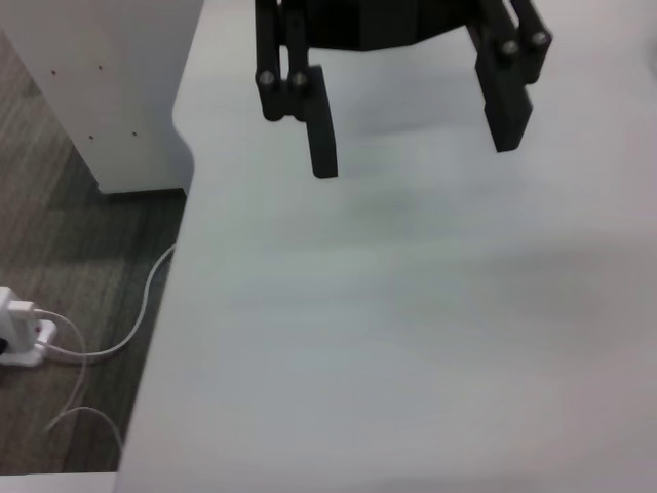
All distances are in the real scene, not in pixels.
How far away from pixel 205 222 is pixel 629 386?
219 mm

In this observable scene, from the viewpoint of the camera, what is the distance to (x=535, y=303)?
27.7 cm

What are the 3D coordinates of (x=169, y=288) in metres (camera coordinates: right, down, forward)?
(-0.083, 0.020, 0.312)

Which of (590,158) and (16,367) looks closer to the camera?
(590,158)

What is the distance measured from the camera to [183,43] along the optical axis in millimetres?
886

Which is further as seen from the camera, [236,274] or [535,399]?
[236,274]

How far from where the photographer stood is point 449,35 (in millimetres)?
422

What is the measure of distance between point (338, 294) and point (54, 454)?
100.0 centimetres

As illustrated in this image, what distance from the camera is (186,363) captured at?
0.282m

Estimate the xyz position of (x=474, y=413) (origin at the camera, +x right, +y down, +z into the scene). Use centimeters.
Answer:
(5.5, 6.6, 24.8)

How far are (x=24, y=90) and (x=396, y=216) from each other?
1806 millimetres

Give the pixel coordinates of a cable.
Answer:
(115, 347)

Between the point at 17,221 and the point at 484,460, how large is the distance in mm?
1474

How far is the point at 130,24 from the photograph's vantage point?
0.894 metres

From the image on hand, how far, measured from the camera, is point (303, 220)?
0.330 metres

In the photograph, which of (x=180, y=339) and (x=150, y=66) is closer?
(x=180, y=339)

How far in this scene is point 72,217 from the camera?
1453 mm

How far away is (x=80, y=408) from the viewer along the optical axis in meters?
1.156
